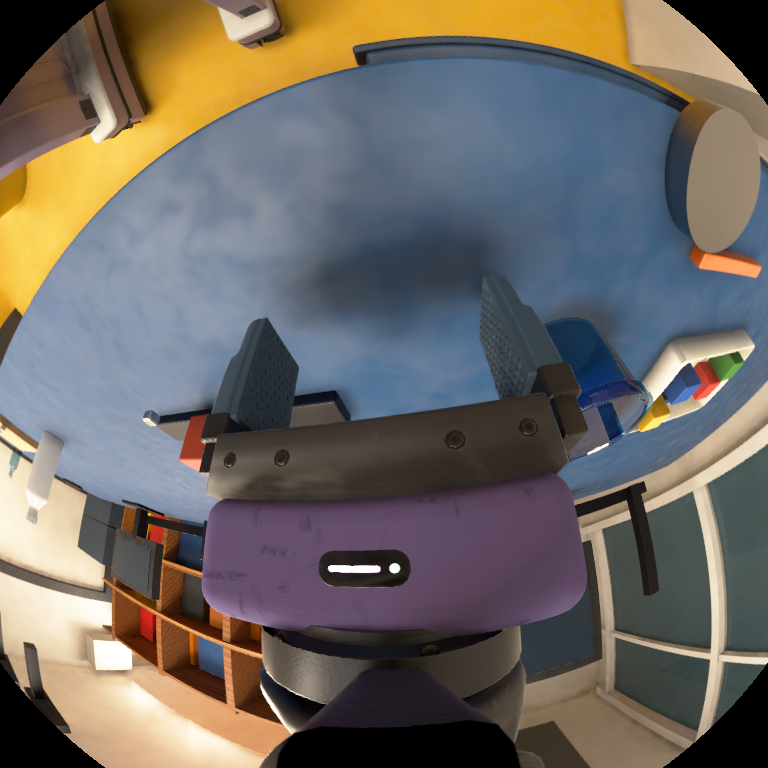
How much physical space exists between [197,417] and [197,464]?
4.3 centimetres

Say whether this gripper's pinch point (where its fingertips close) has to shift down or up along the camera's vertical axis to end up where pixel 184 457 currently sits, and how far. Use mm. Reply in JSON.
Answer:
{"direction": "down", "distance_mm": 89}

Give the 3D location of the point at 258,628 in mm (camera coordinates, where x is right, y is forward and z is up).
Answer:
(-929, 1422, -1809)

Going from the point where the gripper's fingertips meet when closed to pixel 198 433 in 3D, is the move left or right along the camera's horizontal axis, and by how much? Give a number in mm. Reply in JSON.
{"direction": "left", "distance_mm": 157}

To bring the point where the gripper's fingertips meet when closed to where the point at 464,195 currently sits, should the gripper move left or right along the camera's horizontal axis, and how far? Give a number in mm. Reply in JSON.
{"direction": "right", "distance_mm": 38}

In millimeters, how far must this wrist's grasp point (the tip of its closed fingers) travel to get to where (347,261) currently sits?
37

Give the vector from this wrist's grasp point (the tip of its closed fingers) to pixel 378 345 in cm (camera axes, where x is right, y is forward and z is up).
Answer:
(-0.1, 5.2, -0.3)

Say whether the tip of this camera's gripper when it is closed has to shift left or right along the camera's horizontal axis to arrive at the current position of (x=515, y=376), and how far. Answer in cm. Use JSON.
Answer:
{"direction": "right", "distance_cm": 4.7}

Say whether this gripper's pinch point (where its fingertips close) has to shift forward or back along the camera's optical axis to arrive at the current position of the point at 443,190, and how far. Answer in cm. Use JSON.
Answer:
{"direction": "back", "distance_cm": 2.7}

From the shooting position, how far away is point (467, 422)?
2.54 inches

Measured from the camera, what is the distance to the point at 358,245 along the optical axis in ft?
0.407

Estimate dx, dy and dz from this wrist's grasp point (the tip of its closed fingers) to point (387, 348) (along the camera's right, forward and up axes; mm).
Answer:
(5, 54, -4)

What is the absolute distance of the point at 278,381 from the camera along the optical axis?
0.408 ft

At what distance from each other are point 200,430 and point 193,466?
34mm

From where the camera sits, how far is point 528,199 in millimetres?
101

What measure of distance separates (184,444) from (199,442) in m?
0.020

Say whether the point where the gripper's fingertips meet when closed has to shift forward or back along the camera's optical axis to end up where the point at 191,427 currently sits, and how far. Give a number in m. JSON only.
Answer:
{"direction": "forward", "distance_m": 0.086}

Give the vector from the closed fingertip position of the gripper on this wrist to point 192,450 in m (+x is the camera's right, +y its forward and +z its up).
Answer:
(-0.159, 0.071, -0.083)

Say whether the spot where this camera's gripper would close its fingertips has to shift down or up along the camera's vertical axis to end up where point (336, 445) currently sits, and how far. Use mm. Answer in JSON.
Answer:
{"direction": "down", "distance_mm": 42}

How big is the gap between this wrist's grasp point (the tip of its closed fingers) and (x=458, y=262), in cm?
5.3
